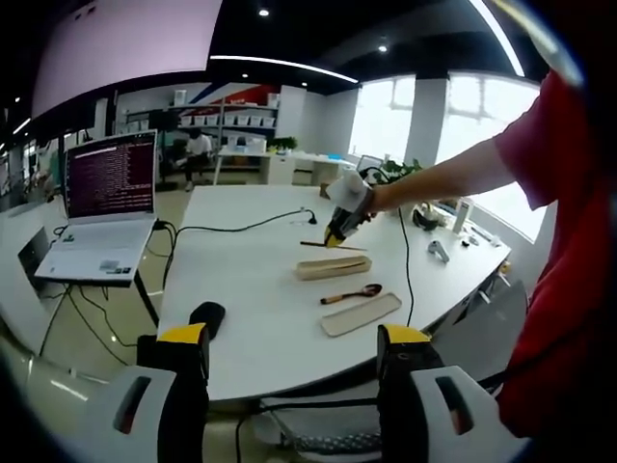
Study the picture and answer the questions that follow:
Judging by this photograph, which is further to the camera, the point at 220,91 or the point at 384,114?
the point at 220,91

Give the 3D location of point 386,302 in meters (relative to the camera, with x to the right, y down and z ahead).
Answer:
(0.221, 0.179, 0.483)

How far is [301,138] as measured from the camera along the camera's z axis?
5501 millimetres

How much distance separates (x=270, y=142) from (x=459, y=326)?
3785mm

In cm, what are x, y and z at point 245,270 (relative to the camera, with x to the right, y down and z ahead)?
(-15.3, 9.8, 53.2)

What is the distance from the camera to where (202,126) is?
4469mm

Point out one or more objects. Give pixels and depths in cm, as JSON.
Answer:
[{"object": "beige cutlery case", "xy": [333, 267], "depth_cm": 59.0}, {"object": "thin wooden stick", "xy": [309, 243], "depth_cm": 71.2}]

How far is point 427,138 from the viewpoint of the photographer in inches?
95.25

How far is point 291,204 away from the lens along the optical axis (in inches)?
40.85

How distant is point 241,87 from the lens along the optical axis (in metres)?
4.346

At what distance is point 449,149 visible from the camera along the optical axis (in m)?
2.152

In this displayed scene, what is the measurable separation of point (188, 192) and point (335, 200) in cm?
379.5

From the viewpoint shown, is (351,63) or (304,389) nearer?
(304,389)

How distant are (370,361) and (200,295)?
399mm

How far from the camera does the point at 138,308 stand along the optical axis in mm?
1125

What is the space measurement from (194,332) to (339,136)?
5.456 meters

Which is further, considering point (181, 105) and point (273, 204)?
point (181, 105)

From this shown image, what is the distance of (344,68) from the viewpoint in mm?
3438
